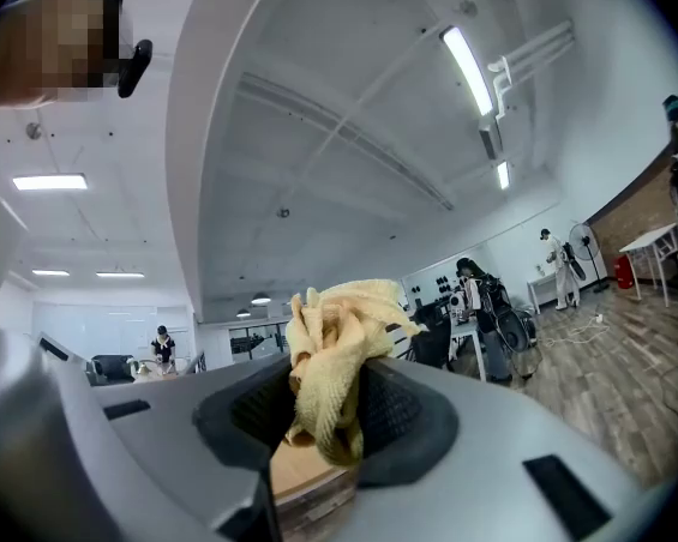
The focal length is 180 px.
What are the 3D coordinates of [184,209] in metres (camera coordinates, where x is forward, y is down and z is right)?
(1.050, -0.455, -1.152)

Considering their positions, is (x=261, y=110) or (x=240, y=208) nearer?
(x=261, y=110)

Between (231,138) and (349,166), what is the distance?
71.88 inches

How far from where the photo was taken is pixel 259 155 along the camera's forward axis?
2.11m

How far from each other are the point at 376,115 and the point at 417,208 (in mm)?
3036

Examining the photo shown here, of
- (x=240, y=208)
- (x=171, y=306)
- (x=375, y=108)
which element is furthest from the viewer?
(x=171, y=306)

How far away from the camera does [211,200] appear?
2578 millimetres

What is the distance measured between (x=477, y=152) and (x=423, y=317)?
359.5 centimetres

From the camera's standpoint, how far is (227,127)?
158.0cm

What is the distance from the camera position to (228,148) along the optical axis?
1841 millimetres

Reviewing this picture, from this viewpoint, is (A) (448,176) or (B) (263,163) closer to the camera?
(B) (263,163)

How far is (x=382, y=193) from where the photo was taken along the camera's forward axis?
142.60 inches

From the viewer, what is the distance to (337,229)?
471.7 cm

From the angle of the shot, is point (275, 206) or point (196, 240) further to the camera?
point (275, 206)

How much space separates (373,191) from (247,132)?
253.7 centimetres

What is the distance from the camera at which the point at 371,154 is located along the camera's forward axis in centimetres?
240.4

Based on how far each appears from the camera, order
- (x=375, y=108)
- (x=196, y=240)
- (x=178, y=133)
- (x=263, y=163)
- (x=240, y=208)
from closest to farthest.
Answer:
1. (x=178, y=133)
2. (x=196, y=240)
3. (x=375, y=108)
4. (x=263, y=163)
5. (x=240, y=208)

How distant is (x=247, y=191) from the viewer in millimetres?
2674

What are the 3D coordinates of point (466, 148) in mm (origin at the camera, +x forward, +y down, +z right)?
(2550, -2203, 2352)

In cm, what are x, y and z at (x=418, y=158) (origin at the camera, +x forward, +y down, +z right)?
(269.7, -191.5, 138.8)

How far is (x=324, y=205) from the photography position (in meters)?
3.60

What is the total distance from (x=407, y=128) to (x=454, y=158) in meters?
1.39

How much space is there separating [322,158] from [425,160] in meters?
1.87
